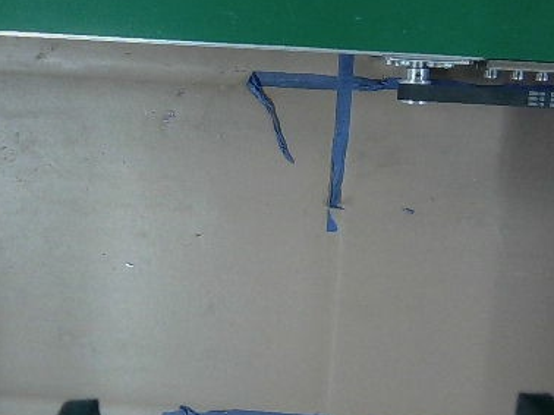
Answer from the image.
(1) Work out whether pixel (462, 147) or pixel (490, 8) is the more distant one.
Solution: pixel (462, 147)
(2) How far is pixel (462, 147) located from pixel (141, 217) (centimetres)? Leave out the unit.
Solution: 22.5
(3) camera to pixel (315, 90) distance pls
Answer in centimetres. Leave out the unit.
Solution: 45.7
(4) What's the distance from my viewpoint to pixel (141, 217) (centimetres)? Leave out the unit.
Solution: 47.4
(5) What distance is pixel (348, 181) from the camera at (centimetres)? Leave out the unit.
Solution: 46.8
